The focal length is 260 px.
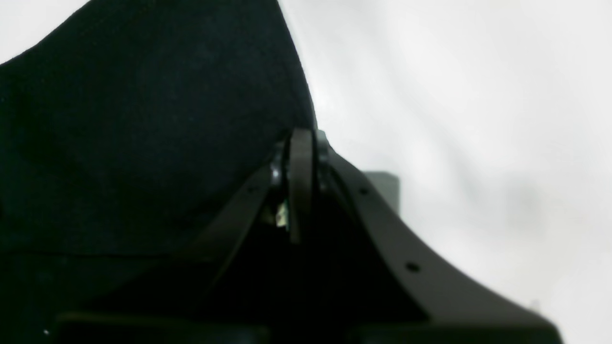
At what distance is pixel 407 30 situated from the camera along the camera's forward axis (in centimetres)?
16.6

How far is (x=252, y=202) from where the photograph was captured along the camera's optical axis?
0.081 metres

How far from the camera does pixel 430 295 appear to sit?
0.050m

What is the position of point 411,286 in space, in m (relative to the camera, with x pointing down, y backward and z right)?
(0.023, -0.052, 0.021)

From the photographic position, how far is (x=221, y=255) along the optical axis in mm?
61

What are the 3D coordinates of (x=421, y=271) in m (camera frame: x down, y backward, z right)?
(0.021, -0.055, 0.024)

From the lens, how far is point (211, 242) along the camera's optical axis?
65 millimetres

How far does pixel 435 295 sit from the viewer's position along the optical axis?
0.163 ft

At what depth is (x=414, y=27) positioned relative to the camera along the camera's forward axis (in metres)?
0.166

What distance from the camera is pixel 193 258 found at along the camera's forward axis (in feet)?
0.196

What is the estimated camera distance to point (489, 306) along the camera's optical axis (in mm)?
48

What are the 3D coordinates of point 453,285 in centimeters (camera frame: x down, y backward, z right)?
(2.3, -5.2, 2.9)
